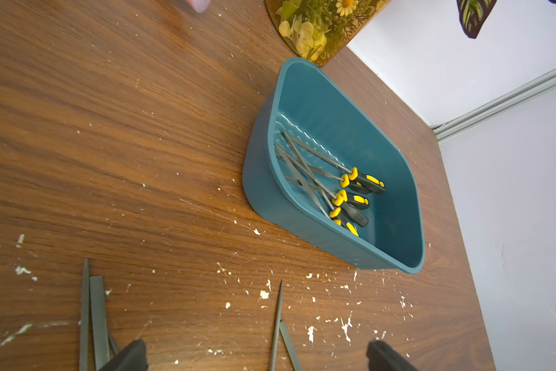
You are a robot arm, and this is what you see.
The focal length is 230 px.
Query: Can you confirm the jaws are lined up with the teal storage box near (308, 106) to within 50 millimetres?
Result: no
Query: Find the distance between the amber plant jar near (317, 24) and the camera. Answer in mm.
Result: approximately 315 millimetres
Query: Which way should you move, and how far in each direction, so you point directly at the amber plant jar near (317, 24) in mm?
Result: right: 88 millimetres / up: 170 millimetres
Query: With 450 millimetres more along my pointing direction, would I still be short of the teal storage box near (308, 106)?
Result: no
